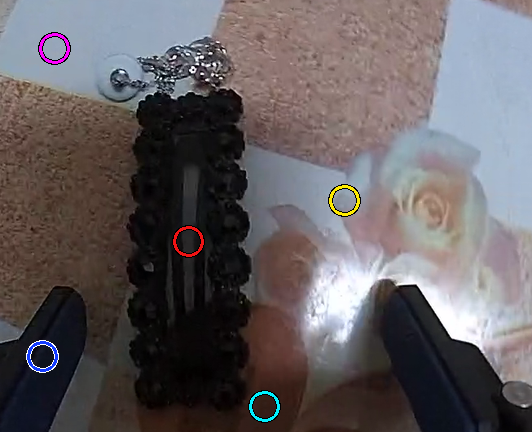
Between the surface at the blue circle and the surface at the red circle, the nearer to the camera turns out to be the surface at the blue circle.
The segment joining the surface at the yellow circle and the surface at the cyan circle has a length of 5.7 cm.
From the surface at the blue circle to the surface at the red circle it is 4.6 cm.
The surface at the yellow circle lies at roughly 12.8 cm from the camera.
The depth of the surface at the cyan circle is 12.3 cm.
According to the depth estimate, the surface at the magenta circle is 12.9 cm from the camera.
